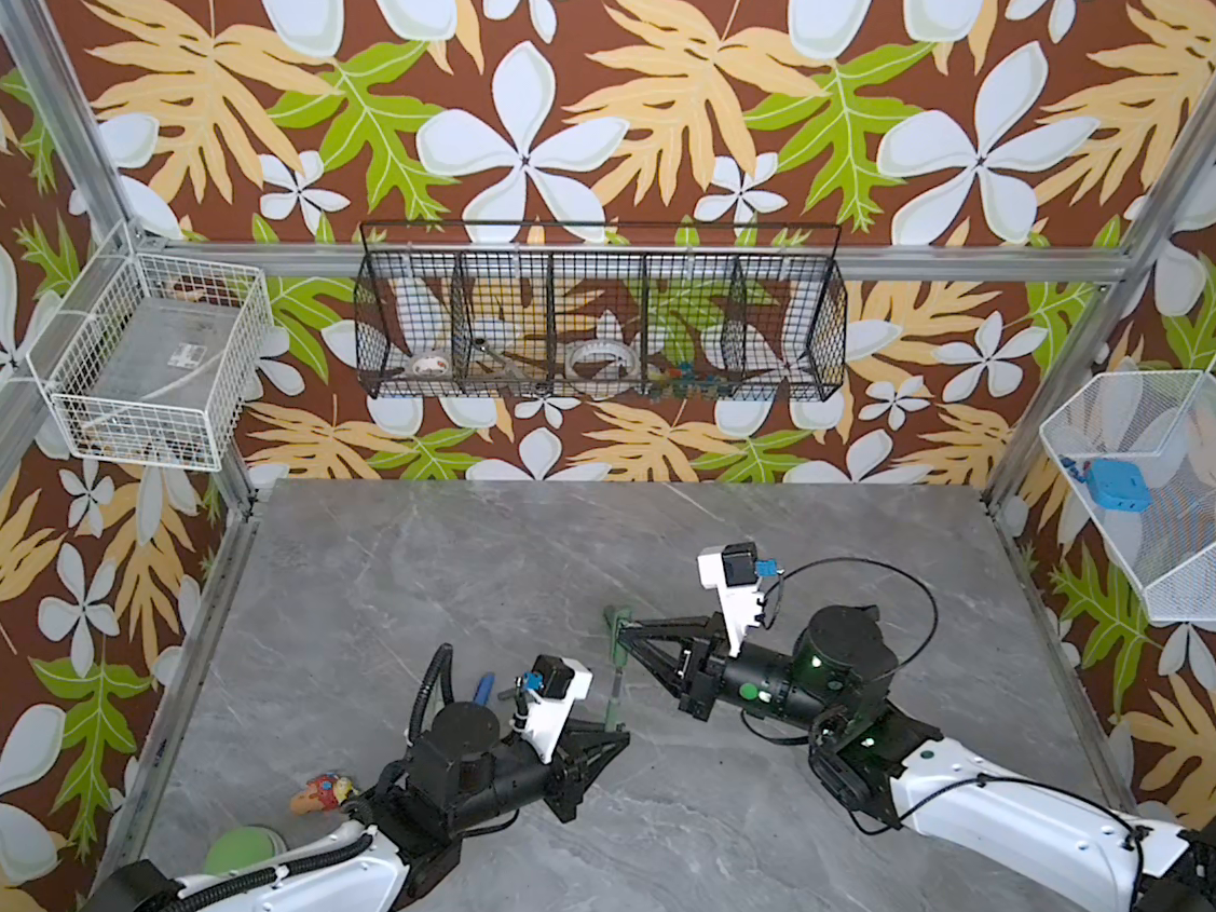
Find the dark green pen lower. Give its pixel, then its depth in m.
(606, 725), 0.774 m
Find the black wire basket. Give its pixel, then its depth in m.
(499, 312), 1.014 m
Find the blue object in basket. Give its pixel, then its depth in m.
(1114, 484), 0.872 m
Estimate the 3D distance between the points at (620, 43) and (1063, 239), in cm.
57.5
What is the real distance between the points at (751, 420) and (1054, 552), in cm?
46.5
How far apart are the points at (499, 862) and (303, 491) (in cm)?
67.9
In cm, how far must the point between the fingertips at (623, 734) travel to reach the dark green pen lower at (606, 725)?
3.2
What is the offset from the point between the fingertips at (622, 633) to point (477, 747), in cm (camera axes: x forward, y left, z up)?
-9.3, 12.1, -8.5
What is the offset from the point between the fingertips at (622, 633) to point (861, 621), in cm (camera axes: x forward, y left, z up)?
-11.1, -18.1, 1.8
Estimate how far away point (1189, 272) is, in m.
0.878
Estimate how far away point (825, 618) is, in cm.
61.9
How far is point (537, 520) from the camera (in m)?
1.205
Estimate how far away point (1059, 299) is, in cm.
101.1
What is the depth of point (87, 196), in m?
0.871
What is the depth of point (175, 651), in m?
1.096
